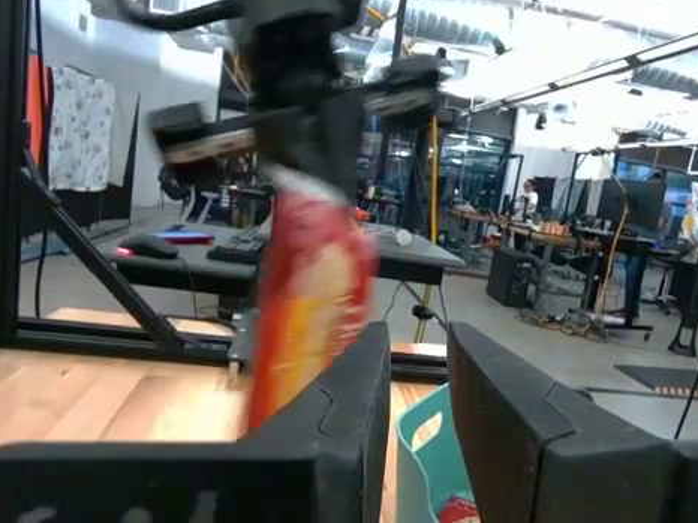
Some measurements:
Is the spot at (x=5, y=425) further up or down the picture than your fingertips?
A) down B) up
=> A
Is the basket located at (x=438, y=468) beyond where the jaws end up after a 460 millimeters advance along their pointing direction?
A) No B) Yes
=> A
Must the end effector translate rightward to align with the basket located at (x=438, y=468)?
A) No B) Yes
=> B
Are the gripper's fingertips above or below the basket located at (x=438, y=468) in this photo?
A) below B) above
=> B
